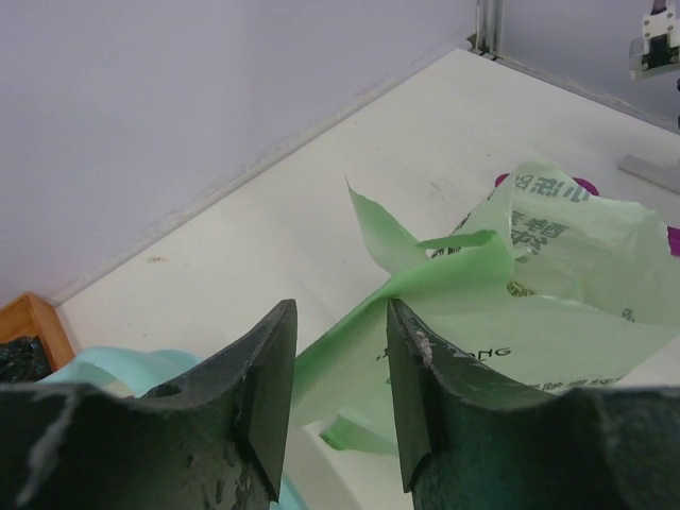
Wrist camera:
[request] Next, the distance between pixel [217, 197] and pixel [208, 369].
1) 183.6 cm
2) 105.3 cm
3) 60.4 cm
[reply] 3
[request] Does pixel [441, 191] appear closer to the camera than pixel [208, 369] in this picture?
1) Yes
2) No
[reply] 2
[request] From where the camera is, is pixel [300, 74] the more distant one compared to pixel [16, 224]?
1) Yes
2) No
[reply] 1
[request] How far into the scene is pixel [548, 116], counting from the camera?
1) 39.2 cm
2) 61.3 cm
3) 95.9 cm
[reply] 2
